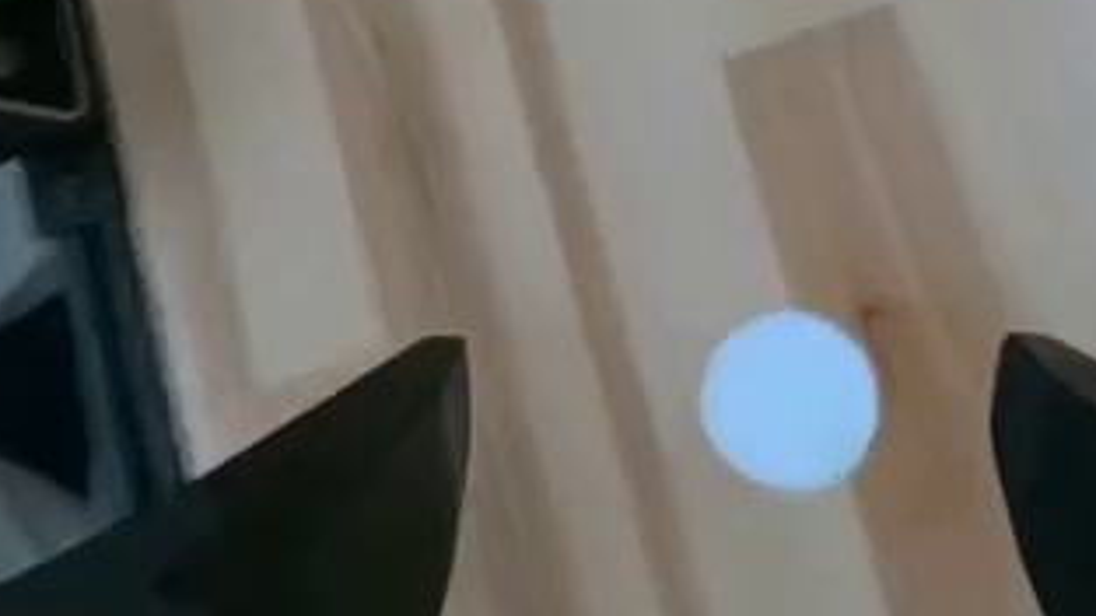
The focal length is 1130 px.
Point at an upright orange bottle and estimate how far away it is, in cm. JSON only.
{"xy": [789, 400], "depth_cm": 17.1}
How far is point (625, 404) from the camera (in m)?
0.239
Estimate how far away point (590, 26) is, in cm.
24.7
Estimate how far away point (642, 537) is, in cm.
23.6
